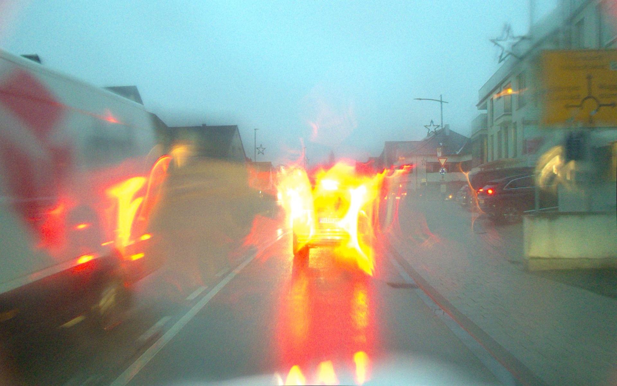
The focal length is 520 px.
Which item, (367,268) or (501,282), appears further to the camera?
(367,268)

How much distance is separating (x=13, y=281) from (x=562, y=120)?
31.4 feet

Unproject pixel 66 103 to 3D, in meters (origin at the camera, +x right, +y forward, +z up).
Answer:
(-2.27, 4.78, 0.76)

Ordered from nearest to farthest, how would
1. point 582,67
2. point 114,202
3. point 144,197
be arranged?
point 114,202 → point 144,197 → point 582,67

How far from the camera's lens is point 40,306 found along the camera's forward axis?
12.9 ft

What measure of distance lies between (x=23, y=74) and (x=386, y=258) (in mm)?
9229

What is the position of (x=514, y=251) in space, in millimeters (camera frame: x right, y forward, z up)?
(4659, 12029, -1349)

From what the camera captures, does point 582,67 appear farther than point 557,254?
Yes

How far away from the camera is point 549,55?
1005cm

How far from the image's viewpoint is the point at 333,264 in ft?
36.6

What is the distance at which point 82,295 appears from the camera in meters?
4.70

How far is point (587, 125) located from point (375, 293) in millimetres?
5516

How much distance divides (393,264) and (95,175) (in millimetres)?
7286

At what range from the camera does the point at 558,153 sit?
29068 millimetres

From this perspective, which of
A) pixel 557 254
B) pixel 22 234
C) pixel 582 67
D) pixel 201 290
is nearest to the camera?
pixel 22 234

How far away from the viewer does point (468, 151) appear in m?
41.6

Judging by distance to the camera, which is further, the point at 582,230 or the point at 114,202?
the point at 582,230

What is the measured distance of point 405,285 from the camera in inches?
351

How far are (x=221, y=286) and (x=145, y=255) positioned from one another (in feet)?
6.91

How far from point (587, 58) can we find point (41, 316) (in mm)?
10057

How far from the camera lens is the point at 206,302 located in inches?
279

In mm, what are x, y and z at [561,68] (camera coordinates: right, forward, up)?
(4800, 10028, 2229)

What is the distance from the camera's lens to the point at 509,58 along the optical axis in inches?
401
